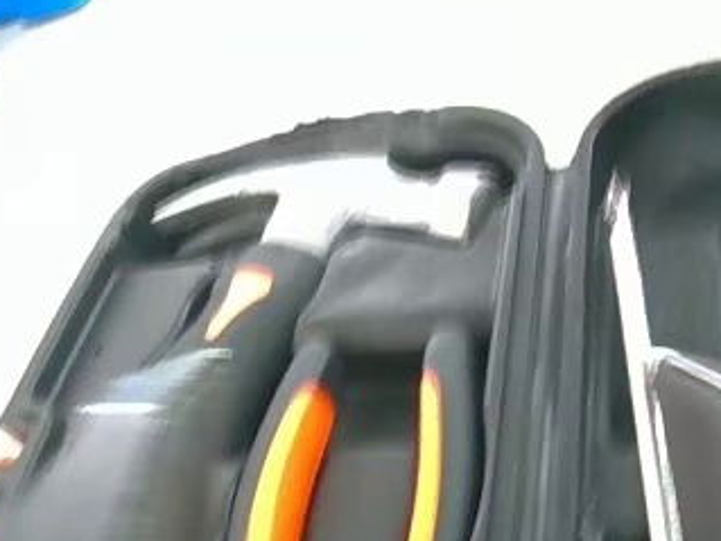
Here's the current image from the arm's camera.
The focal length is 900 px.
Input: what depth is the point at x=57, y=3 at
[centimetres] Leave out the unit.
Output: 49.9
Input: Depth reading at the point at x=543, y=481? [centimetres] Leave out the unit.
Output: 16.9
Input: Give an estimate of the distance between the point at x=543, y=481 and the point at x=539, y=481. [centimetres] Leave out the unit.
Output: 0.1
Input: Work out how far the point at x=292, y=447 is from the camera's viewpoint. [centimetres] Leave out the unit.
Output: 19.8
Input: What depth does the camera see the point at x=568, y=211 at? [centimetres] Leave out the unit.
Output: 21.7
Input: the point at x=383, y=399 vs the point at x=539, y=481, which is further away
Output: point at x=383, y=399
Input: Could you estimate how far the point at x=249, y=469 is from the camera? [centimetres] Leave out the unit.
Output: 19.7
